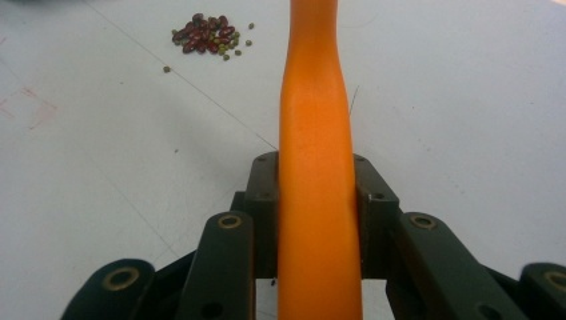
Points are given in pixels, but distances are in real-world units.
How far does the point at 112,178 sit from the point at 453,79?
0.872ft

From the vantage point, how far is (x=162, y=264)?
0.17 metres

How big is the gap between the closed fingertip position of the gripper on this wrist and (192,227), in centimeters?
9.9

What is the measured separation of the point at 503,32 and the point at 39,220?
390 millimetres

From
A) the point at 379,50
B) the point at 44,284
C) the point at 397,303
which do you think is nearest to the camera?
the point at 397,303

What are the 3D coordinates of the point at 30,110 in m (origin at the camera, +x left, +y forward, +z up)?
(0.196, 0.224, 0.039)

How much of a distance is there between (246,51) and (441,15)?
186 mm

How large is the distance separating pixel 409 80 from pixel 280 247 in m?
0.20

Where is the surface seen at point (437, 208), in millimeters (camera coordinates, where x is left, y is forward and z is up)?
(-97, 181, -31)

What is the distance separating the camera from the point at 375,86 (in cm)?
23.0

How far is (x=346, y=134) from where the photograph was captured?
92mm

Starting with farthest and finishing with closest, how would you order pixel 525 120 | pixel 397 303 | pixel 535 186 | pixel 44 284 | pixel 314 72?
pixel 525 120, pixel 535 186, pixel 44 284, pixel 314 72, pixel 397 303

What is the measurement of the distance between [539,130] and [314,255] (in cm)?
22.4

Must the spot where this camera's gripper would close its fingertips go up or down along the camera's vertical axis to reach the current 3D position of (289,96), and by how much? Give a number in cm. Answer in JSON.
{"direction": "up", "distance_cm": 2.8}

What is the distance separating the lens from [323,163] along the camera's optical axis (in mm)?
87

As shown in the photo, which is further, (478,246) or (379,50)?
(379,50)

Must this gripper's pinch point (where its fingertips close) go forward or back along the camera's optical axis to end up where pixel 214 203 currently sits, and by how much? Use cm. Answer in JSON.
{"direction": "forward", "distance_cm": 7.4}

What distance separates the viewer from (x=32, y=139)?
0.692ft

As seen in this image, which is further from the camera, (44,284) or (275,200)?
(44,284)

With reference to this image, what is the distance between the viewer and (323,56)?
0.348 feet

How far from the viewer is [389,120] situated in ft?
0.70

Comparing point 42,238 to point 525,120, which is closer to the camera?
point 42,238

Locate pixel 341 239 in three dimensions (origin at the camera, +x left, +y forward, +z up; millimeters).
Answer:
(-16, 78, -21)

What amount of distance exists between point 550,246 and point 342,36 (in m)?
0.21

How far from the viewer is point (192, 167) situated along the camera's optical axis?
0.651 feet

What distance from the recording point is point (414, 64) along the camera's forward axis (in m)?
0.24

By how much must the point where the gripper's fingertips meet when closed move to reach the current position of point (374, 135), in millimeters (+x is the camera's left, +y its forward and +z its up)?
(-57, 95, 24)
